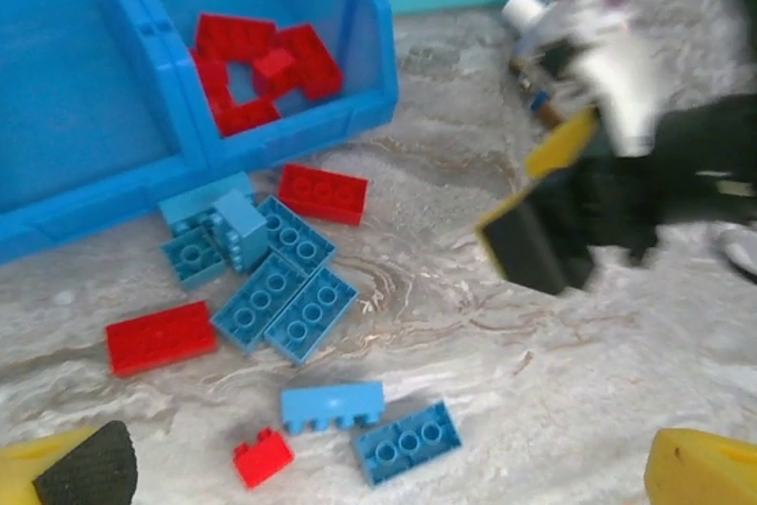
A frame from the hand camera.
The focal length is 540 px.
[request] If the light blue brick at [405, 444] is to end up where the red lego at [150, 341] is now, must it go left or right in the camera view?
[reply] left
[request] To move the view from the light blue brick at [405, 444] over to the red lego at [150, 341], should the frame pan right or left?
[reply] left
